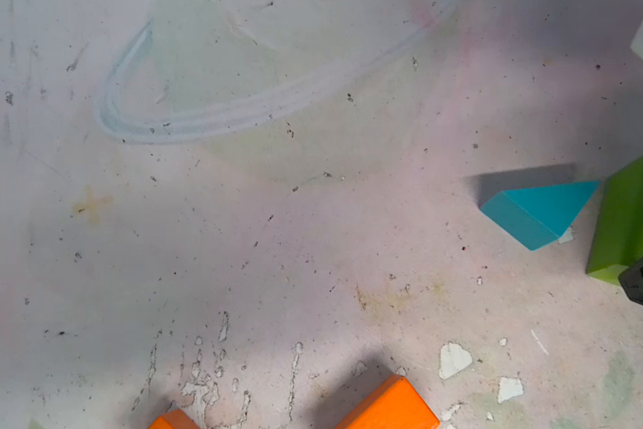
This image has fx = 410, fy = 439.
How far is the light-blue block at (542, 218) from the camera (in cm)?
21.2
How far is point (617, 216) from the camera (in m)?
0.23
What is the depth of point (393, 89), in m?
0.26
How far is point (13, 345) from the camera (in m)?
0.24
